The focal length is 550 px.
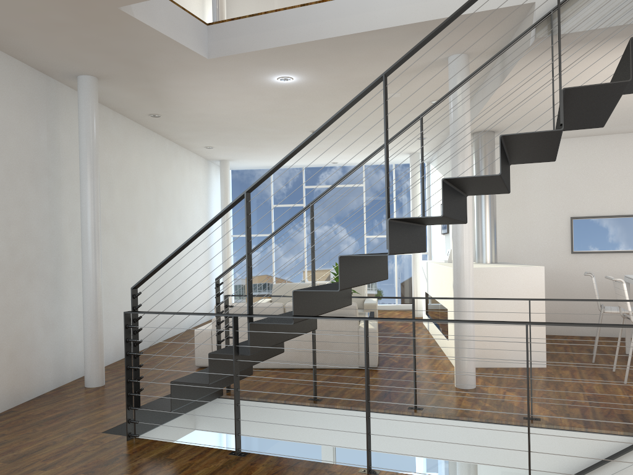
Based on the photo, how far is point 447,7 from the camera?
3.29 m

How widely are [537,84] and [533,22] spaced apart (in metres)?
0.94

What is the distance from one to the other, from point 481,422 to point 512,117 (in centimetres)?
298

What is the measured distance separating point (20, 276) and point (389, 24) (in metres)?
3.01

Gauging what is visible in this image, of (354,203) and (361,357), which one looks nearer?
(361,357)

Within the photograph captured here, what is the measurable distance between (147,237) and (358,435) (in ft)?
11.5

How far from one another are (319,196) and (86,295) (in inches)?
80.2

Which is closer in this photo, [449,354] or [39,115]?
[39,115]

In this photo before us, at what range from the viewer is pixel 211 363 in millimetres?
2899

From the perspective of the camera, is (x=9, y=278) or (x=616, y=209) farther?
(x=616, y=209)

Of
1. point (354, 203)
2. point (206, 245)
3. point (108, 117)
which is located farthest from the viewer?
point (354, 203)

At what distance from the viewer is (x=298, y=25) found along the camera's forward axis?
144 inches

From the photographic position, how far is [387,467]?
436 centimetres

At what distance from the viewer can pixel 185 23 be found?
367cm

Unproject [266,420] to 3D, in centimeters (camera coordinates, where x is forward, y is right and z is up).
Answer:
(379, -35, -116)

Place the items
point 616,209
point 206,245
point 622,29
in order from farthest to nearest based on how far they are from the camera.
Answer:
point 206,245
point 616,209
point 622,29

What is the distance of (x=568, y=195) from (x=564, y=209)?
16cm

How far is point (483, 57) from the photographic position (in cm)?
402

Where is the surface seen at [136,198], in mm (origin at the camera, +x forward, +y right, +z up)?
(5755, -1886, 556)

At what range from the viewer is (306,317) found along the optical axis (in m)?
2.60

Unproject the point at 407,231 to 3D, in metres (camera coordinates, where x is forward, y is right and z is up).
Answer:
(2.88, 0.48, 0.11)

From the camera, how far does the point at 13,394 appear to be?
373 centimetres

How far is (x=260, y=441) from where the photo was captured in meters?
9.19
